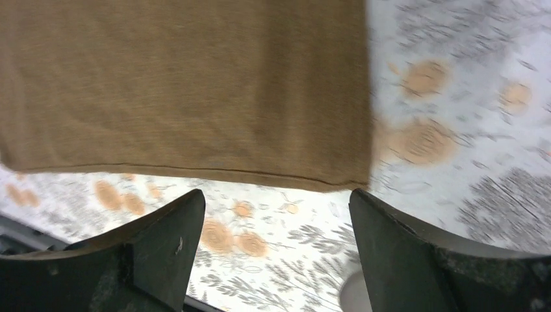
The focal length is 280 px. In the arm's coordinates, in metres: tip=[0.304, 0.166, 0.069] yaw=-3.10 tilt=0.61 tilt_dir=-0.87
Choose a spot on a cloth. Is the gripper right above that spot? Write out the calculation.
Cloth: pixel (209, 89)
Spot straight below the gripper: (312, 152)
Gap right in the image ≈ -0.083 m
Gap up in the image ≈ 0.042 m
Image right, in the arm's axes = (cos(yaw), sin(yaw)) = (cos(-3.10), sin(-3.10)) = (-0.999, -0.042)
Image up, in the arm's axes = (-sin(yaw), cos(yaw)) = (0.042, -0.999)
Move = gap right × image right + gap up × image up = -0.083 × (-0.999, -0.042) + 0.042 × (0.042, -0.999) = (0.085, -0.038) m
New position = tip + move = (0.304, 0.166) + (0.085, -0.038) = (0.389, 0.128) m
Distance to move = √(0.085² + (-0.038)²) = 0.093 m
Lined up (within 0.02 m)? 0.093 ≥ 0.02, so no
